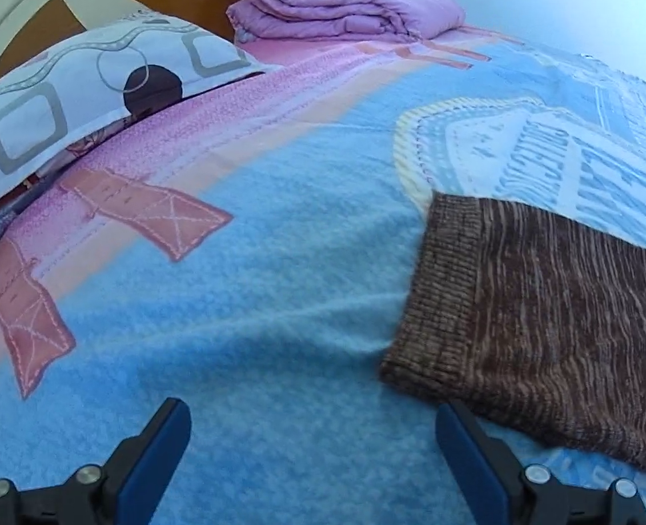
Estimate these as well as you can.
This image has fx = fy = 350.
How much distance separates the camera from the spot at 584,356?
Approximately 0.120 metres
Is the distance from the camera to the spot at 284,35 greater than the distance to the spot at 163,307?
Yes
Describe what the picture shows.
A two-jawed gripper is held over a bed with a blue and pink printed cover, a patterned pillow, a folded purple blanket and a brown knit item lying on top.
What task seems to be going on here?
The gripper seems to be about to handle or fold the knitted item on the bed.
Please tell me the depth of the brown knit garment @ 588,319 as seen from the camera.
Approximately 0.133 metres
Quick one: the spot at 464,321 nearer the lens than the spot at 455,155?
Yes
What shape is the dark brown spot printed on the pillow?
Roughly round
